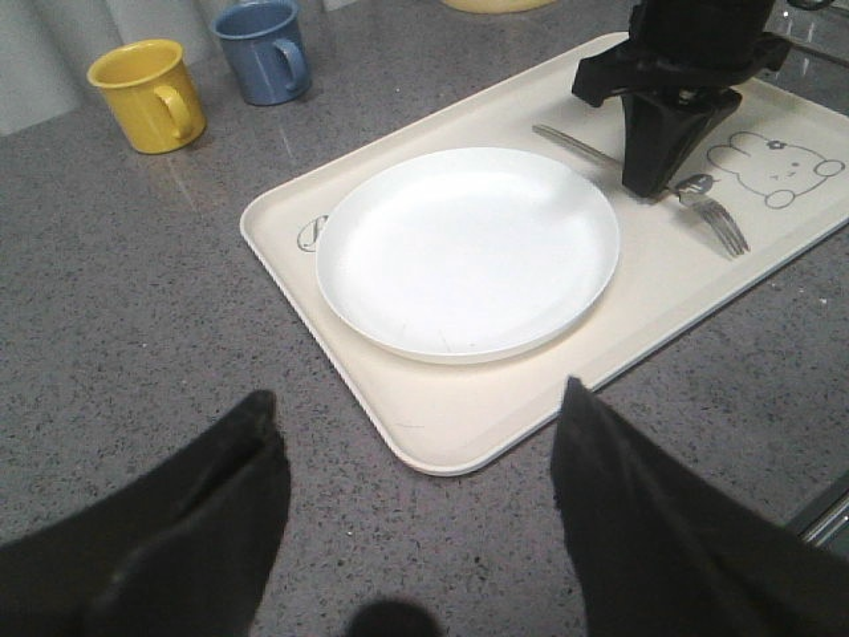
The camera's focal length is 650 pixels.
If the blue mug at pixel 258,32 were pushed sideways toward the image's nearest edge, would it go left or right? Return JSON.
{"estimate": "left"}
Which side of the image centre is crowded by the blue mug at pixel 258,32, right or left? Return JSON.
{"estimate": "left"}
Would pulling the yellow mug at pixel 142,80 to the left bring it closer to the centre of the photo? Return JSON.
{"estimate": "no"}
